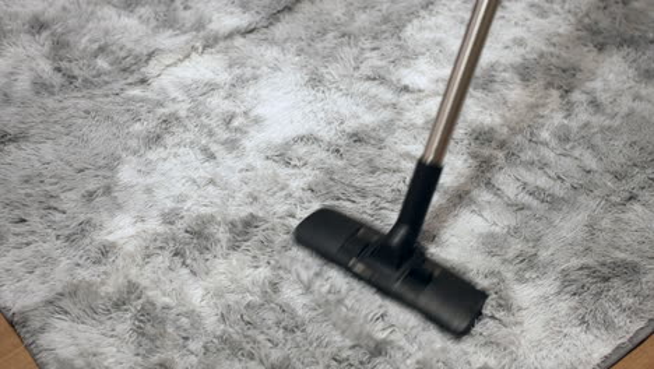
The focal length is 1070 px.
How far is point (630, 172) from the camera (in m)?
1.65
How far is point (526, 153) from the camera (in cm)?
167.4
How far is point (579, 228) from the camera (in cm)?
156.2
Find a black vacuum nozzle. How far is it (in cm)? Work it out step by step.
Location: (390, 274)
Opposite edges: (302, 221), (477, 316)
Size in pixels = sqrt((477 - 302)**2 + (316 - 221)**2) = 199 px
Actual size ~ 26.5 cm
Distance = focal length * actual size / size in pixels = 1070 * 26.5 / 199 = 142.5 cm
